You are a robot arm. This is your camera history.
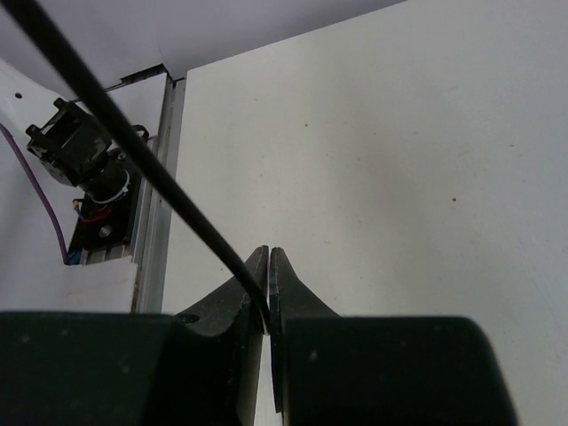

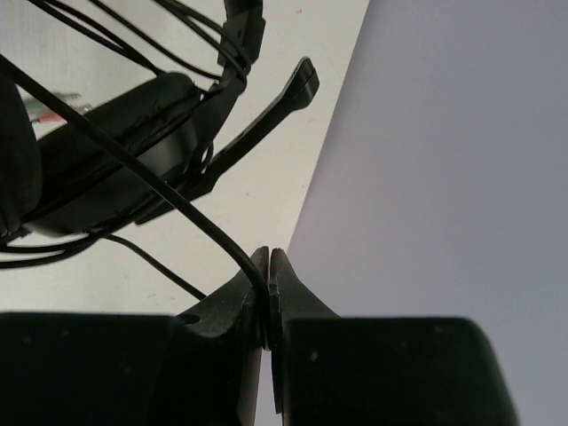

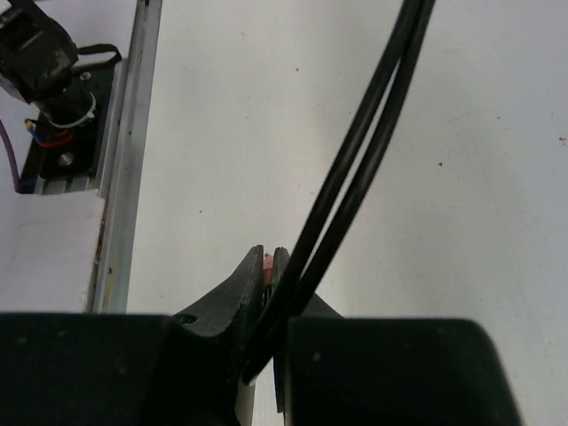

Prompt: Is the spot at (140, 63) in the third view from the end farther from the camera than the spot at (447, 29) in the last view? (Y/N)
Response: Y

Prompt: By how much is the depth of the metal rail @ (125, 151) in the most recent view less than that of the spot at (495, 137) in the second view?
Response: 7.0 cm

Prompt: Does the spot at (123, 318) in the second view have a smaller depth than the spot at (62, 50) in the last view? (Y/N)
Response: Y

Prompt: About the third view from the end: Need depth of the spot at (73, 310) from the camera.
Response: about 43.7 cm

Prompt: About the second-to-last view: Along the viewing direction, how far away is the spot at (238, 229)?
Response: about 57.1 cm

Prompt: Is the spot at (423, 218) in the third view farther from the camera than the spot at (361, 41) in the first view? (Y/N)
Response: N

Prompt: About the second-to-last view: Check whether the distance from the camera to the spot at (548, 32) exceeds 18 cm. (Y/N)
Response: Y

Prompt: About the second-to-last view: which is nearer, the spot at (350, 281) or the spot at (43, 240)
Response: the spot at (43, 240)

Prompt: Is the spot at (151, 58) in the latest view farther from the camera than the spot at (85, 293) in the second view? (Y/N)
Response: Y

